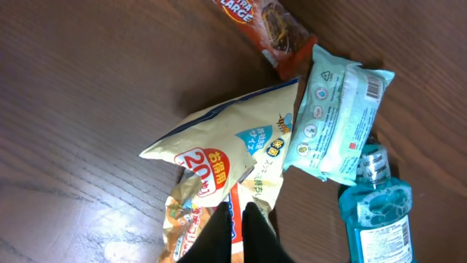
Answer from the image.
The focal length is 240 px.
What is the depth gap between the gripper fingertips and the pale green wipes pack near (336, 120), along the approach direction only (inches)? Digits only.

5.0

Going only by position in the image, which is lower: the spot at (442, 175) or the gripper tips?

The gripper tips

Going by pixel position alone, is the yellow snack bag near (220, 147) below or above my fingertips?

Above

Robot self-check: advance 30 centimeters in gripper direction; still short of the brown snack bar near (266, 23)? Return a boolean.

False

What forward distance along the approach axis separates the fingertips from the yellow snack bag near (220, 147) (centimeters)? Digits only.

6.7

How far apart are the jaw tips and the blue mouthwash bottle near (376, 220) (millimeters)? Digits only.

205

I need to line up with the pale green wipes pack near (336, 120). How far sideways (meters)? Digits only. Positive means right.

0.092

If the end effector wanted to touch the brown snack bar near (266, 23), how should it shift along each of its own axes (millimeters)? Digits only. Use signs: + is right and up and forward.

(27, 67, 151)

